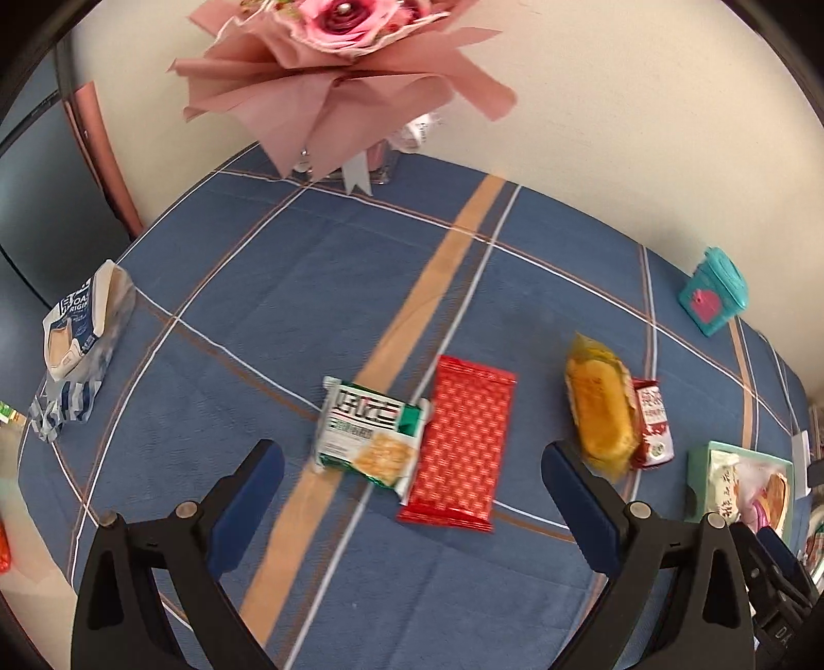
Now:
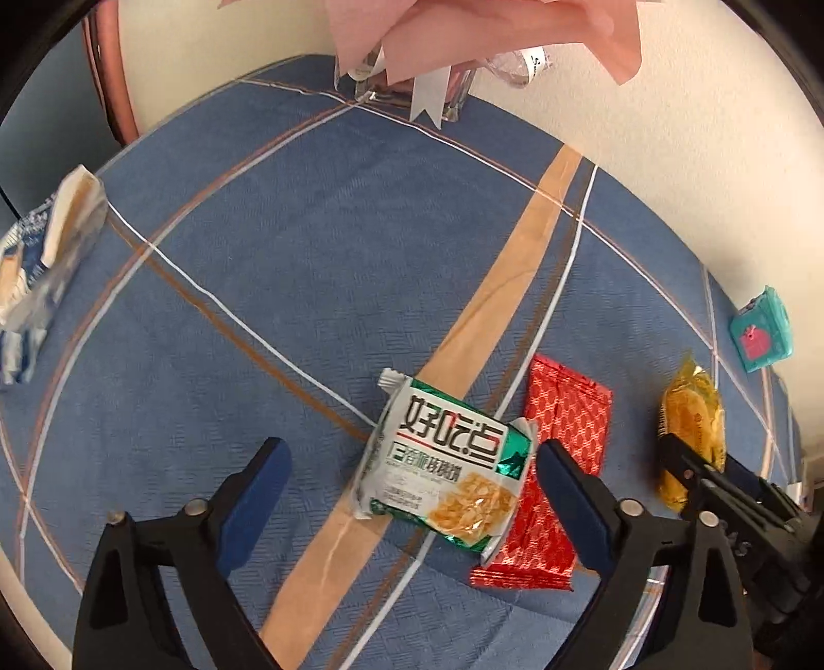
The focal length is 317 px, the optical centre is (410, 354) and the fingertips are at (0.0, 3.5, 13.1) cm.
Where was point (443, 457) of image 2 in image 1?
[361, 424]
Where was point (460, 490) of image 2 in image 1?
[373, 445]
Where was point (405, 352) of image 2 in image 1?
[345, 366]
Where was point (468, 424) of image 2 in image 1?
[376, 403]
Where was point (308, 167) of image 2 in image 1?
[277, 247]
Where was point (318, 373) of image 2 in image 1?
[291, 387]
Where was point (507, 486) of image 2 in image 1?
[405, 441]
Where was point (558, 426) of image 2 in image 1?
[459, 404]
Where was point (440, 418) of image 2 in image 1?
[358, 401]
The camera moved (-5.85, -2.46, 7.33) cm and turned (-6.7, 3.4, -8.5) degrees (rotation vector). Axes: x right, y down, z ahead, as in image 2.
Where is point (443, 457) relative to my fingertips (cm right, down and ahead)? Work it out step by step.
In image 1: (361, 424)
Lens distortion: small
Corrected for the turn = (361, 424) rotated by (6.7, -3.4, 8.5) degrees = (336, 377)
Shift in x = 336 − 443 = -107 px
Pixels from centre = 336 − 410 = -74 px
Depth = (focal length × move right − pixels from centre × move ahead) ÷ shift = (317 × (-5.85) − (-74) × 7.33) ÷ (-107) = (-1854.45 − (-542.42)) ÷ (-107) = -1312.03 ÷ (-107) = 12.3 cm
Right of the camera = (x − centre x) × depth ÷ focal length = (443 − 410) × 12.3 ÷ 317 = 1.3 cm
Down from the camera = (y − centre y) × depth ÷ focal length = (457 − 354) × 12.3 ÷ 317 = 4.0 cm
From the fingertips = (right, down, depth) − fingertips = (1.3, 4.0, 12.3) − (0.0, 3.5, 13.1) = (1.3, 0.5, -0.8) cm
Between the fingers? yes
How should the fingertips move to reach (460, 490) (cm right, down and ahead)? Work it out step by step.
In image 1: (373, 445)
Lens distortion: small
Corrected for the turn = (373, 445) rotated by (6.7, -3.4, 8.5) degrees = (345, 399)
Shift in x = 345 − 460 = -115 px
Pixels from centre = 345 − 410 = -65 px
Depth = (focal length × move right − pixels from centre × move ahead) ÷ shift = (317 × (-5.85) − (-65) × 7.33) ÷ (-115) = (-1854.45 − (-476.45)) ÷ (-115) = -1378 ÷ (-115) = 12.0 cm
Right of the camera ≈ 2.0 cm
Down from the camera ≈ 5.5 cm
From the fingertips = (right, down, depth) − fingertips = (2.0, 5.5, 12.0) − (0.0, 3.5, 13.1) = (2.0, 2.0, -1.1) cm
Between the fingers? maybe
